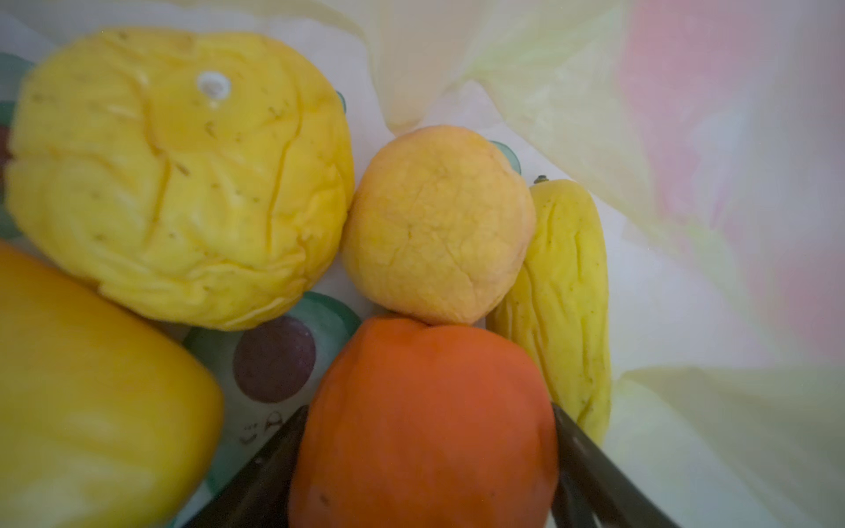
Q1. If a wipe transition reveals the image starting from the left edge, is the gripper revealed before or after the large yellow fruit at (178, 178)?
A1. after

Q2. Would a gripper starting at the left edge of the image have more or less risk of hitting the large yellow fruit at (178, 178) than one at the right edge?
A2. more

